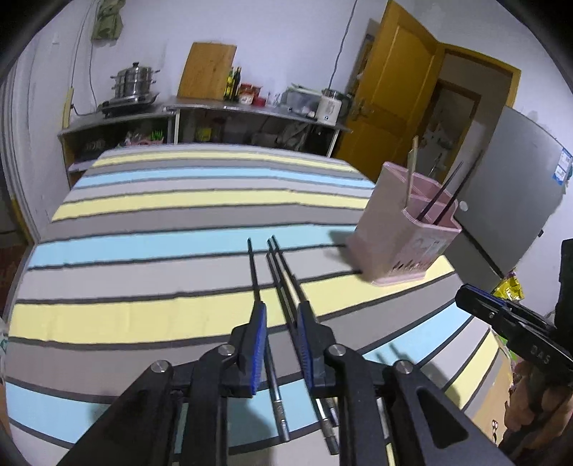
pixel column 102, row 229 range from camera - 23 cm
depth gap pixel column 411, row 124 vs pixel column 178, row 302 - 132 cm
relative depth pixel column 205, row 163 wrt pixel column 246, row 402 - 29 cm
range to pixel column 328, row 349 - 8 cm
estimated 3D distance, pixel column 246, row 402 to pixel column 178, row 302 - 12 cm
